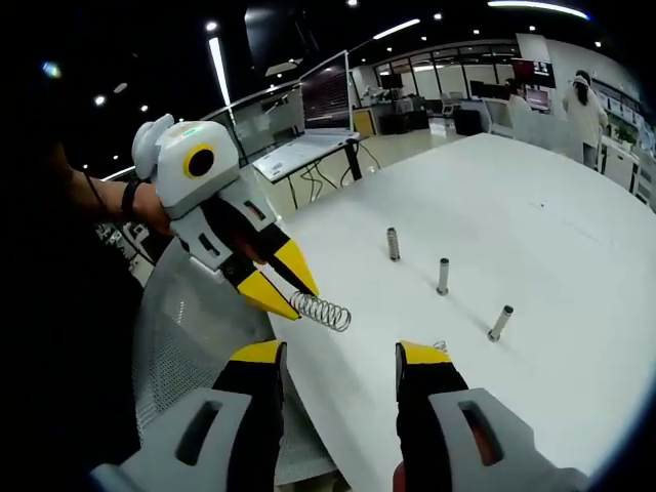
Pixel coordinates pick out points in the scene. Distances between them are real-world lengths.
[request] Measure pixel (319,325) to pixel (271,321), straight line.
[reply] roughly 8.4 centimeters
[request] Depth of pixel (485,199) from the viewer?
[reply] It's 39.6 centimeters away.
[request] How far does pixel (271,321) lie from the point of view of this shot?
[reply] It's about 31.8 centimeters away.
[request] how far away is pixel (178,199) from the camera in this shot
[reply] Roughly 13.0 centimeters from the viewpoint.
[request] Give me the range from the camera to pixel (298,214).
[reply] The depth is 57.9 centimeters.
